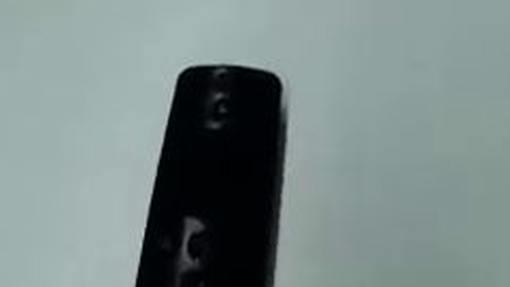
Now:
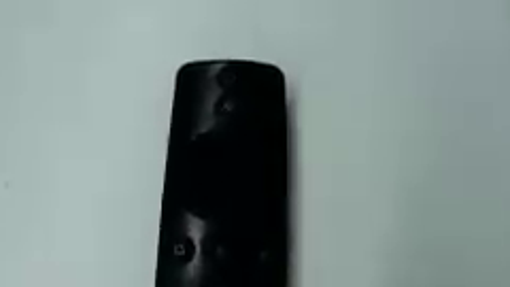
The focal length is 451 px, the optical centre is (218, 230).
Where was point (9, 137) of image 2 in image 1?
out of view
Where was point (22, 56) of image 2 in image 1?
out of view
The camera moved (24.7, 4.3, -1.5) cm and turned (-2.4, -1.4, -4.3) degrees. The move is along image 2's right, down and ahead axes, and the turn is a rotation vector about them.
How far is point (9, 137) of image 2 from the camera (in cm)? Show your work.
Same point in image 1: out of view, so can't triangulate
Depth by eye ≈ 15.7 cm
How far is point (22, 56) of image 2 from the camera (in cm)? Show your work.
Same point in image 1: out of view, so can't triangulate
Depth by eye ≈ 16.8 cm
